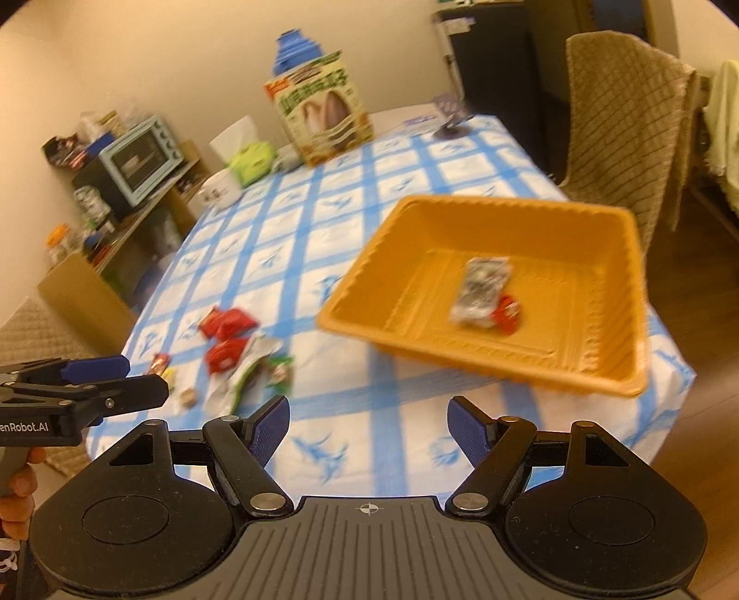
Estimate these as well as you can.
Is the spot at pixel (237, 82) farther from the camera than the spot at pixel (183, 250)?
Yes

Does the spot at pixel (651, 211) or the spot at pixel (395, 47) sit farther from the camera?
The spot at pixel (395, 47)

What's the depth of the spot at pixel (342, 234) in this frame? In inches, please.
20.5 in

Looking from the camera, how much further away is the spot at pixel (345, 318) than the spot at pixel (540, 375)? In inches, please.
4.6 in

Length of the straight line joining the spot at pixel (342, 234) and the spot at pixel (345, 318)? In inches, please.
9.3 in

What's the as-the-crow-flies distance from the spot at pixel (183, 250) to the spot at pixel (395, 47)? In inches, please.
44.4 in

